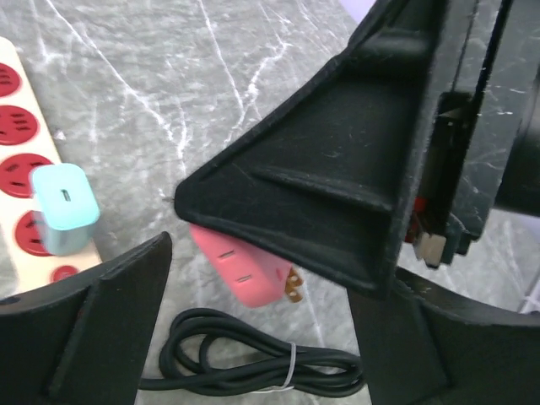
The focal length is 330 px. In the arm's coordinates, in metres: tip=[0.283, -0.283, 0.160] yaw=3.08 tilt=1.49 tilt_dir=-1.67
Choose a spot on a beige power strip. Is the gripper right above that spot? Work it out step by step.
Beige power strip: at (38, 269)
Going straight down, the gripper lands at: (255, 243)
Error right in the image: about -0.100 m
Error up in the image: about 0.011 m (as if seen from straight overhead; perspective puts the point's pixel below the landing spot)
Image right, in the arm's axes = (cos(yaw), sin(yaw)) = (cos(3.08), sin(3.08)) = (-0.998, 0.062)
Image up, in the arm's axes = (-sin(yaw), cos(yaw)) = (-0.062, -0.998)
Move = error right * image right + error up * image up = -0.100 * (-0.998, 0.062) + 0.011 * (-0.062, -0.998) = (0.099, -0.017) m
New position = tip + move = (0.283, -0.283) + (0.099, -0.017) = (0.382, -0.300) m
Distance to move = sqrt(0.099^2 + (-0.017)^2) = 0.100 m
Lined up (within 0.02 m)? 0.100 >= 0.02, so no
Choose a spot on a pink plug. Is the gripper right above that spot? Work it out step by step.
Pink plug: at (257, 276)
Going straight down, the gripper lands at: (255, 243)
Error right in the image: about -0.003 m
Error up in the image: about -0.019 m
Image right, in the arm's axes = (cos(yaw), sin(yaw)) = (cos(3.08), sin(3.08)) = (-0.998, 0.062)
Image up, in the arm's axes = (-sin(yaw), cos(yaw)) = (-0.062, -0.998)
Move = error right * image right + error up * image up = -0.003 * (-0.998, 0.062) + (-0.019) * (-0.062, -0.998) = (0.004, 0.019) m
New position = tip + move = (0.283, -0.283) + (0.004, 0.019) = (0.287, -0.264) m
Distance to move = sqrt(0.004^2 + 0.019^2) = 0.019 m
Lined up (within 0.02 m)? 0.019 < 0.02, so yes
